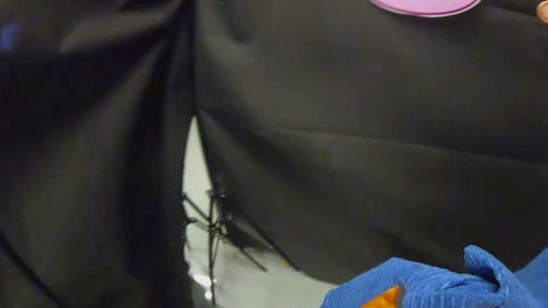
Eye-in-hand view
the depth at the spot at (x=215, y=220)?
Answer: Close to 43.5 inches.
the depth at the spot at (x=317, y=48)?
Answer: Close to 25.1 inches.
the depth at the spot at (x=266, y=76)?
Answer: Close to 28.2 inches.
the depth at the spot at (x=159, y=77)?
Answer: Close to 26.4 inches.
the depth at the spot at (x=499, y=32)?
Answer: Close to 18.0 inches.
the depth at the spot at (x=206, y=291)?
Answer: Close to 46.9 inches.
